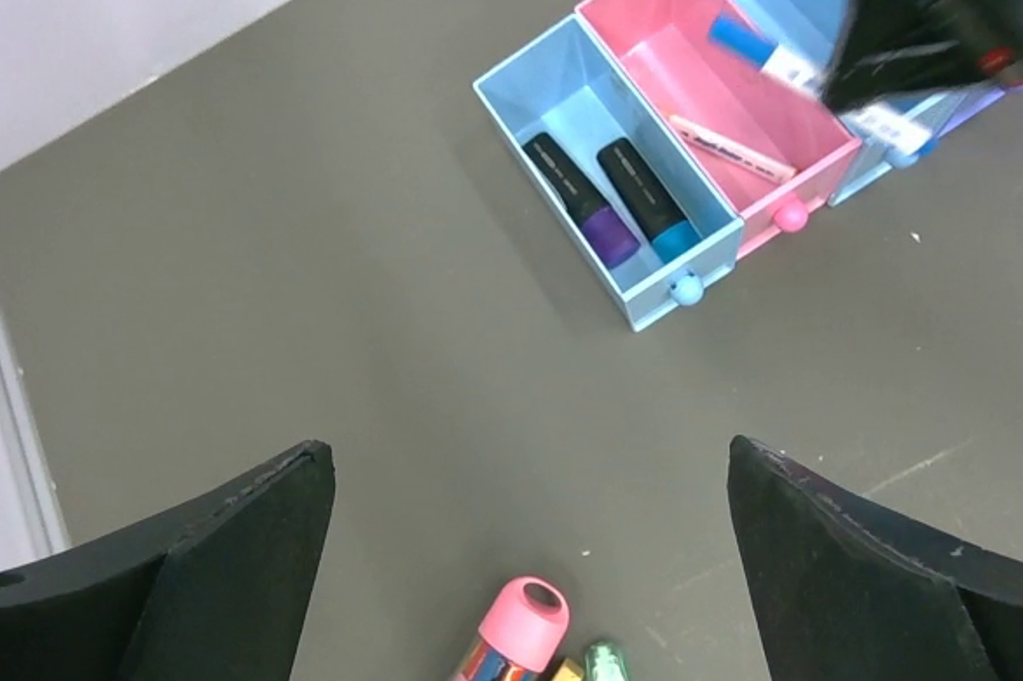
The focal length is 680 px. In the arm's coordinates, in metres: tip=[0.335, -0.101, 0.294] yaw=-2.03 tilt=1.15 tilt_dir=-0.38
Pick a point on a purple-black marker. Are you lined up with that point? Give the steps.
Purple-black marker: at (596, 219)
Spot straight below the gripper: (612, 520)
Gap right in the image ≈ -0.003 m
Gap up in the image ≈ 0.184 m
Image right, in the arm's axes = (cos(yaw), sin(yaw)) = (cos(-2.03), sin(-2.03)) = (-0.443, -0.896)
Image up, in the arm's axes = (-sin(yaw), cos(yaw)) = (0.896, -0.443)
Move = gap right × image right + gap up × image up = -0.003 × (-0.443, -0.896) + 0.184 × (0.896, -0.443) = (0.166, -0.079) m
Target = tip + move = (0.335, -0.101) + (0.166, -0.079) = (0.501, -0.180) m
Distance to move = √(0.166² + (-0.079)²) = 0.184 m
Lined up (within 0.02 m)? 0.184 ≥ 0.02, so no
